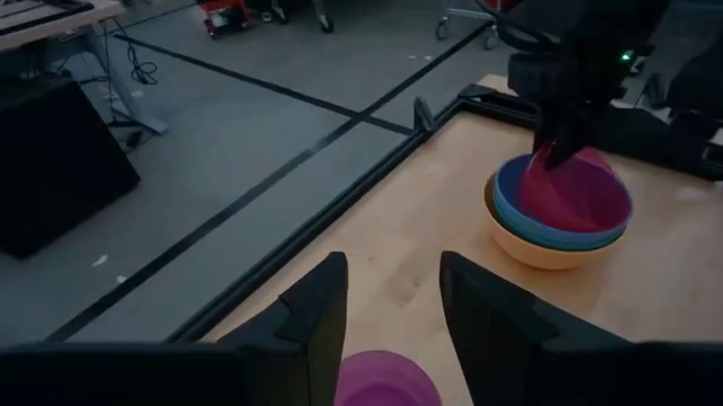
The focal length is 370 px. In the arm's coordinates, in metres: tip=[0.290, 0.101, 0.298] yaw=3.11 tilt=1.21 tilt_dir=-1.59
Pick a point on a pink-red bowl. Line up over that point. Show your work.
Pink-red bowl: at (582, 197)
Where the gripper would land: below the image
Offset right in the image ≈ 0.246 m
Offset up in the image ≈ 0.275 m
Image right, in the arm's axes = (cos(yaw), sin(yaw)) = (cos(3.11), sin(3.11)) = (-1.000, 0.032)
Image up, in the arm's axes = (-sin(yaw), cos(yaw)) = (-0.032, -1.000)
Move = offset right × image right + offset up × image up = 0.246 × (-1.000, 0.032) + 0.275 × (-0.032, -1.000) = (-0.255, -0.267) m
New position = tip + move = (0.290, 0.101) + (-0.255, -0.267) = (0.035, -0.166) m
Length of the move = √((-0.255)² + (-0.267)²) = 0.369 m
Lined up already (within 0.02 m)? 0.369 ≥ 0.02, so no
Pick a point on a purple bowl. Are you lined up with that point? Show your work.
Purple bowl: at (383, 381)
Where the gripper would land: below the image
Offset right in the image ≈ -0.006 m
Offset up in the image ≈ 0.093 m
Image right, in the arm's axes = (cos(yaw), sin(yaw)) = (cos(3.11), sin(3.11)) = (-1.000, 0.032)
Image up, in the arm's axes = (-sin(yaw), cos(yaw)) = (-0.032, -1.000)
Move = offset right × image right + offset up × image up = -0.006 × (-1.000, 0.032) + 0.093 × (-0.032, -1.000) = (0.003, -0.093) m
New position = tip + move = (0.290, 0.101) + (0.003, -0.093) = (0.293, 0.008) m
Length of the move = √(0.003² + (-0.093)²) = 0.093 m
Lined up (within 0.02 m)? 0.093 ≥ 0.02, so no
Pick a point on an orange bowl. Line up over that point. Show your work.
Orange bowl: at (546, 250)
Where the gripper would land: below the image
Offset right in the image ≈ 0.184 m
Offset up in the image ≈ 0.211 m
Image right, in the arm's axes = (cos(yaw), sin(yaw)) = (cos(3.11), sin(3.11)) = (-1.000, 0.032)
Image up, in the arm's axes = (-sin(yaw), cos(yaw)) = (-0.032, -1.000)
Move = offset right × image right + offset up × image up = 0.184 × (-1.000, 0.032) + 0.211 × (-0.032, -1.000) = (-0.191, -0.205) m
New position = tip + move = (0.290, 0.101) + (-0.191, -0.205) = (0.099, -0.104) m
Length of the move = √((-0.191)² + (-0.205)²) = 0.280 m
Lined up already (within 0.02 m)? 0.280 ≥ 0.02, so no
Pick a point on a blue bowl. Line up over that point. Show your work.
Blue bowl: at (511, 197)
Where the gripper would land: below the image
Offset right in the image ≈ 0.162 m
Offset up in the image ≈ 0.282 m
Image right, in the arm's axes = (cos(yaw), sin(yaw)) = (cos(3.11), sin(3.11)) = (-1.000, 0.032)
Image up, in the arm's axes = (-sin(yaw), cos(yaw)) = (-0.032, -1.000)
Move = offset right × image right + offset up × image up = 0.162 × (-1.000, 0.032) + 0.282 × (-0.032, -1.000) = (-0.171, -0.277) m
New position = tip + move = (0.290, 0.101) + (-0.171, -0.277) = (0.119, -0.176) m
Length of the move = √((-0.171)² + (-0.277)²) = 0.326 m
Lined up already (within 0.02 m)? 0.326 ≥ 0.02, so no
